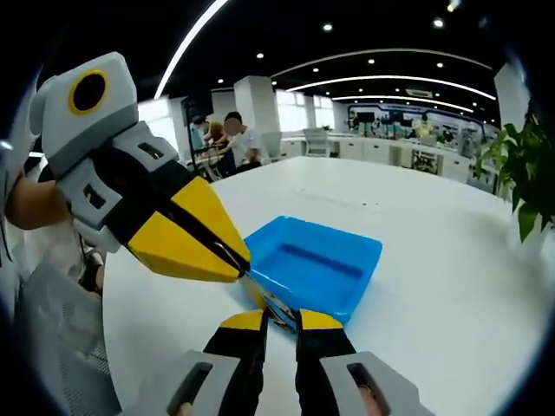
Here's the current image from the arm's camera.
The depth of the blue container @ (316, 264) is 10 inches.
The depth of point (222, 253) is 3 inches.
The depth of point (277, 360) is 6 inches.
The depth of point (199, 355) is 2 inches.
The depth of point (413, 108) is 141 inches.
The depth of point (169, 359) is 5 inches.
